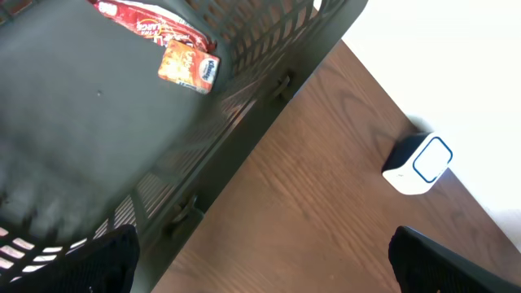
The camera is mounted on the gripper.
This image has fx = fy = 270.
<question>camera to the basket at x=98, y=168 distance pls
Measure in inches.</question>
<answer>Approximately 13.4 in.</answer>
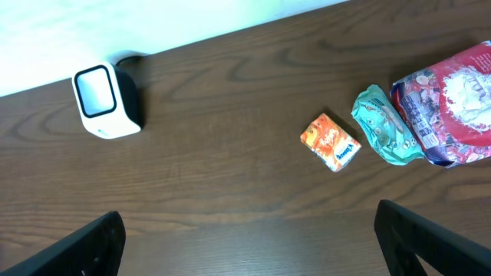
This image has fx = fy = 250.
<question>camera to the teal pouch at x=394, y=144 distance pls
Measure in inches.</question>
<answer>Approximately 12.9 in.</answer>
